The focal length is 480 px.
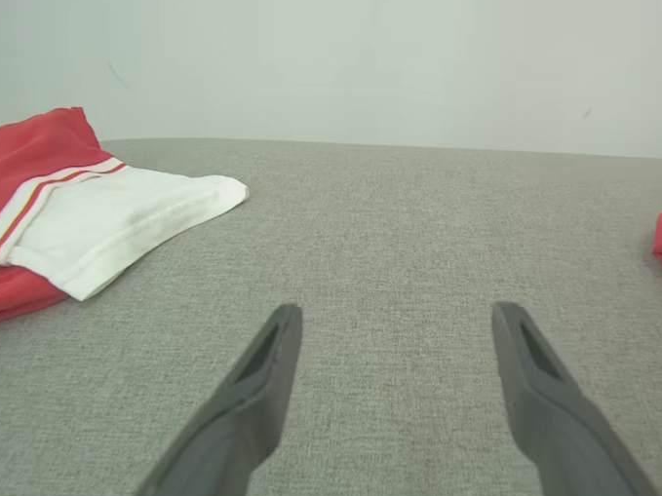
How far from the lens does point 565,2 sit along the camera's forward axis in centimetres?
54.5

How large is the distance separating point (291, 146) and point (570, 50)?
0.37 meters

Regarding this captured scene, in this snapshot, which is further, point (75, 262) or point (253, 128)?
point (253, 128)

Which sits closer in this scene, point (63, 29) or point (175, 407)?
point (175, 407)

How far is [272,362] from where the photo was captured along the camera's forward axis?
0.09 m

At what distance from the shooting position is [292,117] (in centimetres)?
64.6

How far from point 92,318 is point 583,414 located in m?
0.24

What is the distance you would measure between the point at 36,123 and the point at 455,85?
0.45m

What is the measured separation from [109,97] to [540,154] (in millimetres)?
540

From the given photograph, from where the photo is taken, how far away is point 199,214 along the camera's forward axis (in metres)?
0.33

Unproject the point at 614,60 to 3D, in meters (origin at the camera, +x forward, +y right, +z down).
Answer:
(0.564, 0.349, -0.233)

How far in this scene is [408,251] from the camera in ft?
0.92

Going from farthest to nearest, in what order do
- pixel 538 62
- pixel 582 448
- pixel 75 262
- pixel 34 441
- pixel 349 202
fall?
1. pixel 538 62
2. pixel 349 202
3. pixel 75 262
4. pixel 34 441
5. pixel 582 448

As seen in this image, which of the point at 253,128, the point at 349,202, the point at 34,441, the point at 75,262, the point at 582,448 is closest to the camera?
the point at 582,448

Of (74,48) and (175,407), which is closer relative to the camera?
(175,407)

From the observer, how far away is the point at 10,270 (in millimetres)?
255

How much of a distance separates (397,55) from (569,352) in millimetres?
480

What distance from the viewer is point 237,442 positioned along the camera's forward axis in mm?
76

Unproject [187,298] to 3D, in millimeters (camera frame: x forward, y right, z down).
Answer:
(260, -75, 28)

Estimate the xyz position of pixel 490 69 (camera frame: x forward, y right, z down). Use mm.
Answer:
(589, 199, -221)

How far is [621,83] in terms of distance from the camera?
0.57 meters

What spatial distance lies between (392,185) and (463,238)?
91 millimetres

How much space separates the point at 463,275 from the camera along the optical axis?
259 mm
